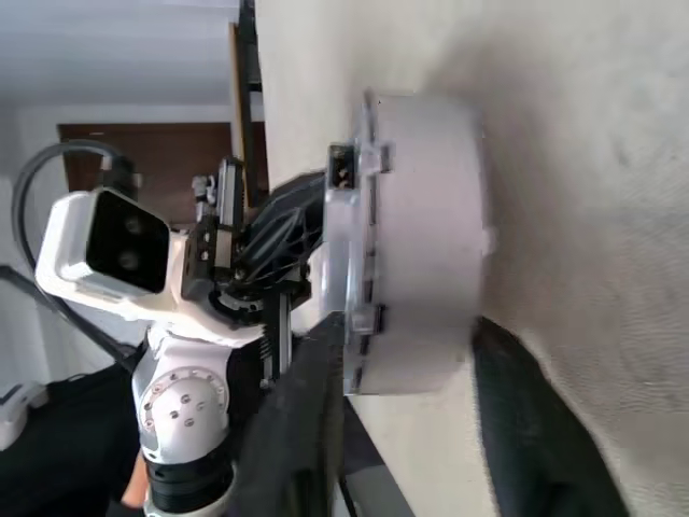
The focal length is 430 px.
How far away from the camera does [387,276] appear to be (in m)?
0.09

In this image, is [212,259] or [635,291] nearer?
[635,291]

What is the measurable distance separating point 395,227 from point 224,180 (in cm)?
15.0

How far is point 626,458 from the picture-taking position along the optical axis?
90 millimetres

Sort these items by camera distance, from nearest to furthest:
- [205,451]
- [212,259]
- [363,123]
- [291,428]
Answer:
[291,428] → [363,123] → [212,259] → [205,451]

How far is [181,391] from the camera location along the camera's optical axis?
0.839 feet

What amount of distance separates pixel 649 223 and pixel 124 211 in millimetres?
190

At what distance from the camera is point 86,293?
0.594 ft

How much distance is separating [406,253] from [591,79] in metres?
0.06

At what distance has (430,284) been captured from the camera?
86 mm

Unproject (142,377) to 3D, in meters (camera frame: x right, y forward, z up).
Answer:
(-0.121, 0.257, -0.073)

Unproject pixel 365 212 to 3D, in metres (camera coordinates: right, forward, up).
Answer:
(0.005, 0.084, 0.009)

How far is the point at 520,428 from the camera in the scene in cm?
6.9

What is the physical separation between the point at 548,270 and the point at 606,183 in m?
0.03

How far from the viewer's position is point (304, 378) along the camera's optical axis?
74 millimetres

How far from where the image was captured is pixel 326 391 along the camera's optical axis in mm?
71

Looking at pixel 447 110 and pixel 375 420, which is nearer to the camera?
pixel 447 110

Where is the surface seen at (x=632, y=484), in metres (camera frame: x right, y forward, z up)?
(0.062, 0.089, -0.048)

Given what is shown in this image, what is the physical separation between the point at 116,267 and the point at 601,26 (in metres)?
0.18

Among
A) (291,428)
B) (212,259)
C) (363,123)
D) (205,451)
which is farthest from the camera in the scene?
(205,451)

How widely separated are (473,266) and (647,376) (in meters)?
0.04

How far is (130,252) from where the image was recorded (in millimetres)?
186
